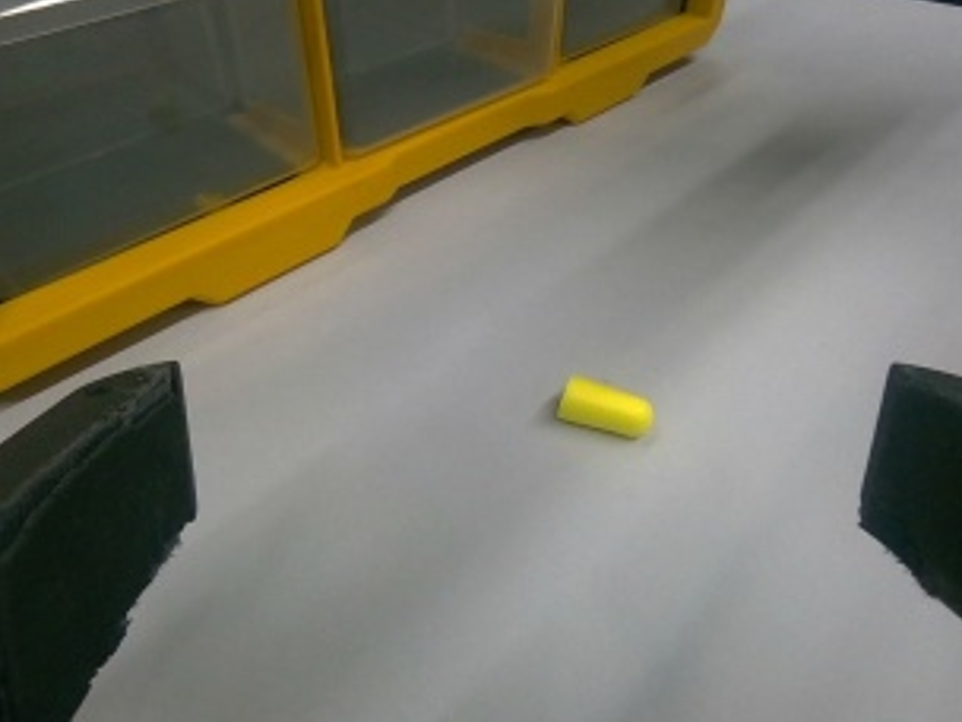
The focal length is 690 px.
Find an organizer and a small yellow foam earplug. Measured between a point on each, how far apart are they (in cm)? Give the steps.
Organizer: pixel (102, 134), depth ≈ 18.4 cm
Small yellow foam earplug: pixel (596, 406), depth ≈ 18.6 cm
Offset across the image ≈ 15.2 cm
Depth offset = 18.6 − 18.4 = 0.2 cm
Straight-line distance = √(offset across the image² + depth offset²) = √(15.2² + 0.2²) = 15.2 cm
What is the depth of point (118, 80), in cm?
17.9
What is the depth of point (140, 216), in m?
0.204
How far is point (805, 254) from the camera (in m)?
0.252
